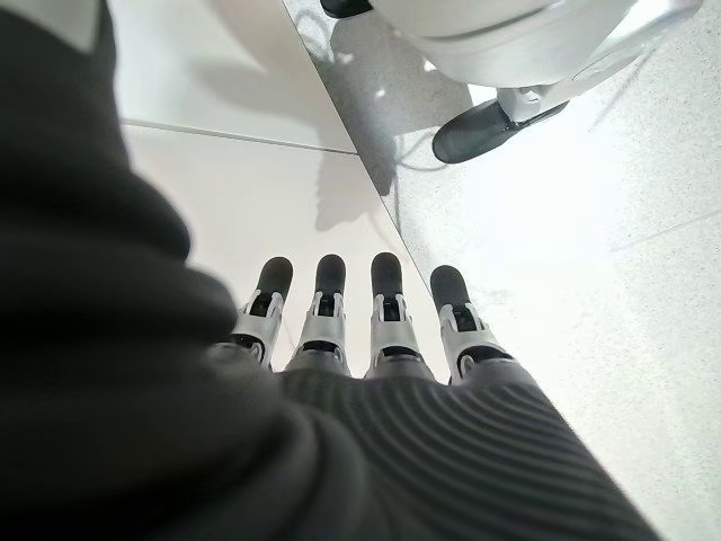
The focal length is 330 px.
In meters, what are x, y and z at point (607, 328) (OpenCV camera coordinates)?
(0.419, 0.085, 0.510)

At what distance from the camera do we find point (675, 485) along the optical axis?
1.675 feet

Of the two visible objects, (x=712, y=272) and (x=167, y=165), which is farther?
(x=712, y=272)

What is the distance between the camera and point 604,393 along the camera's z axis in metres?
0.52

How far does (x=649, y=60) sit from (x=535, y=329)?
38.7cm

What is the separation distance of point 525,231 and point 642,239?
0.493ft

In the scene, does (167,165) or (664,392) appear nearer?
(167,165)

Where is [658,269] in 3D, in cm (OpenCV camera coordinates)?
(46.4, -0.4, 47.3)

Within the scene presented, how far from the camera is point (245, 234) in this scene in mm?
214

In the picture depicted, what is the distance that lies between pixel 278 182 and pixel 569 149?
0.44 meters

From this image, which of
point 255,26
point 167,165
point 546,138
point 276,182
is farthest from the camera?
point 546,138

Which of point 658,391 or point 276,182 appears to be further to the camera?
point 658,391

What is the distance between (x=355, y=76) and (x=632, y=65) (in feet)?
1.20

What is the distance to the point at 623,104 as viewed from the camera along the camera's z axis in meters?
0.44

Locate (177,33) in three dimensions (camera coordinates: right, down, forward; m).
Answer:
(-0.109, -0.169, 0.236)

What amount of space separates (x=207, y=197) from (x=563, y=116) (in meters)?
0.50

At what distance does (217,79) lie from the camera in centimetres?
25.8

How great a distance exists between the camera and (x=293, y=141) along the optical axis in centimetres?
32.4

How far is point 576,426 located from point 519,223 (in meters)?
0.34

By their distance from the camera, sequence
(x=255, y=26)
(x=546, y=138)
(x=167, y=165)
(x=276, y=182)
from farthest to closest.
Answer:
(x=546, y=138) → (x=255, y=26) → (x=276, y=182) → (x=167, y=165)

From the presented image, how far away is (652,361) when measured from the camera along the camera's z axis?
1.637 ft

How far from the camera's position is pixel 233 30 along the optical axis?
0.31 m

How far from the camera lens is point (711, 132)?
1.348 ft
